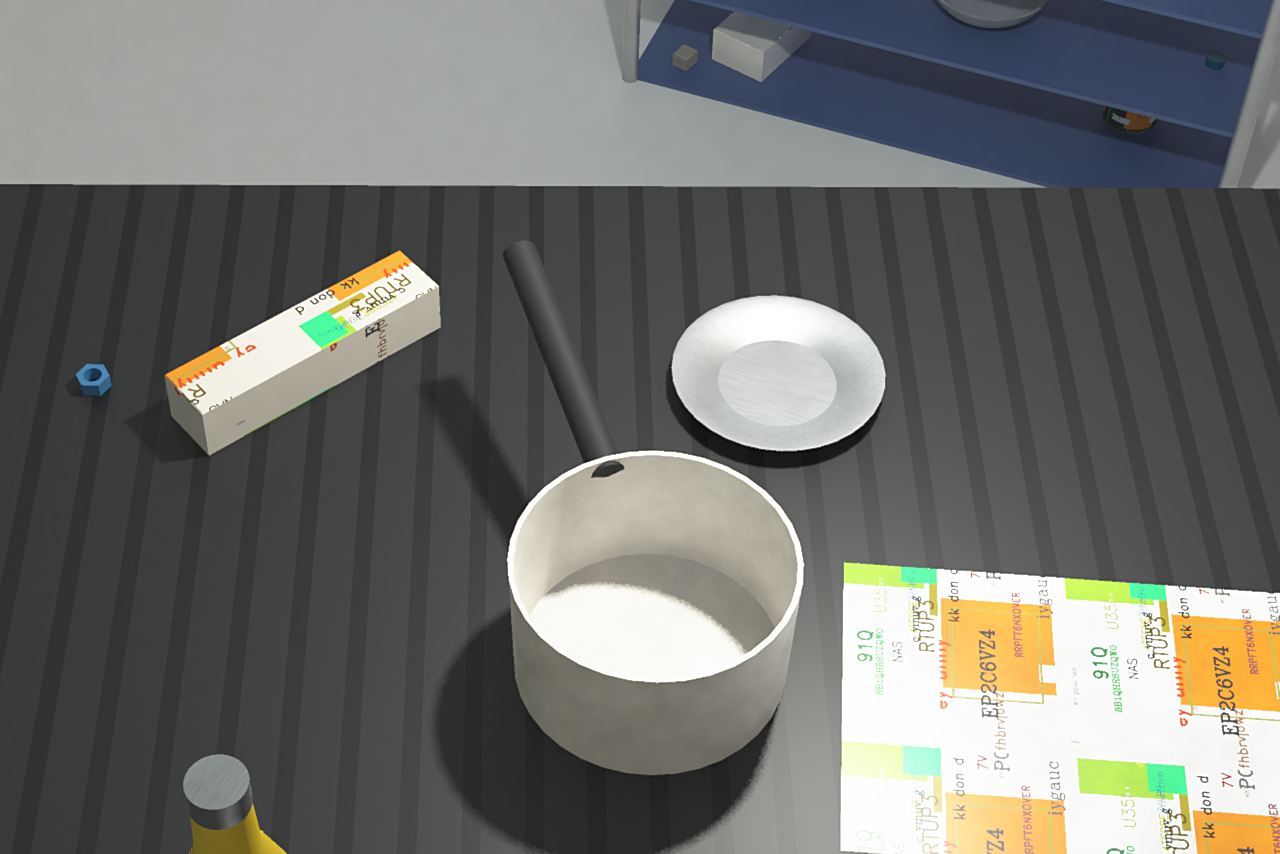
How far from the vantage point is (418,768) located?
4.413ft

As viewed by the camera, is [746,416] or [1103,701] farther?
[746,416]

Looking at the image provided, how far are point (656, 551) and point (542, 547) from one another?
8.9 centimetres

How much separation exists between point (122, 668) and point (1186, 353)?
0.740m

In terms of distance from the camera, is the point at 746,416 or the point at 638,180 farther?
the point at 638,180

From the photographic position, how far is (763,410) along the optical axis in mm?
1537

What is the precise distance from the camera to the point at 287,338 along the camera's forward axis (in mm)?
1518

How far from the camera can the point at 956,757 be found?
1.361m

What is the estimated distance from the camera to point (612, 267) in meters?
1.630

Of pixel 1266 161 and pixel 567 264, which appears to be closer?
pixel 567 264

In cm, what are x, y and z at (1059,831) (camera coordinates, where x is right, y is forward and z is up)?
(24.0, 132.9, -23.2)

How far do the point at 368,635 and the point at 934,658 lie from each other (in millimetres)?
344

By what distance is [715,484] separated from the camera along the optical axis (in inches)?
54.82

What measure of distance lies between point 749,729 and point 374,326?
387 mm

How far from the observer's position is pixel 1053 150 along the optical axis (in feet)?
9.177

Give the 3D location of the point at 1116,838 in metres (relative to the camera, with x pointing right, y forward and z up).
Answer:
(0.273, 1.327, -0.236)

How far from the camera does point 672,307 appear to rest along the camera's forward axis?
160.6cm
